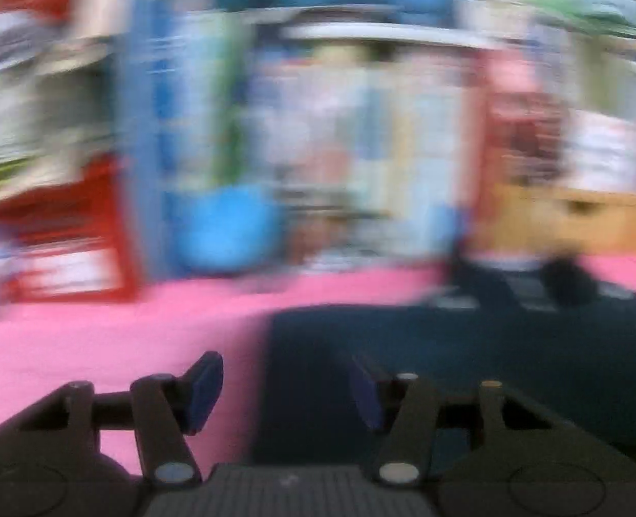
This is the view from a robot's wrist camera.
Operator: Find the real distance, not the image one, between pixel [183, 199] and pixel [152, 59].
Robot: 12.8 cm
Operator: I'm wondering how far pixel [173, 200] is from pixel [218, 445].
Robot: 22.7 cm
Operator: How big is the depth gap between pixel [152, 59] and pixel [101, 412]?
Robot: 18.9 cm
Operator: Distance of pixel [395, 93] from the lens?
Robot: 34.6 cm
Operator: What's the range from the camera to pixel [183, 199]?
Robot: 32.2 cm
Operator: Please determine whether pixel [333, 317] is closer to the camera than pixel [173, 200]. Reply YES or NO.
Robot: YES
